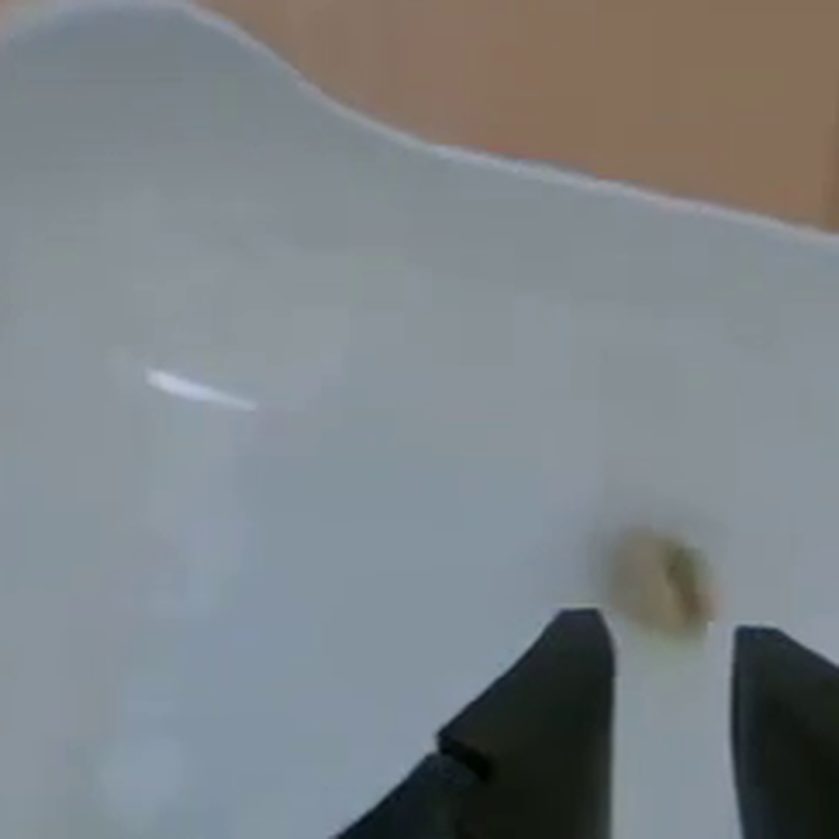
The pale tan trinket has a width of 1.9 cm.
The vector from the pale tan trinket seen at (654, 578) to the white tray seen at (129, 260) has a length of 10.2 cm.
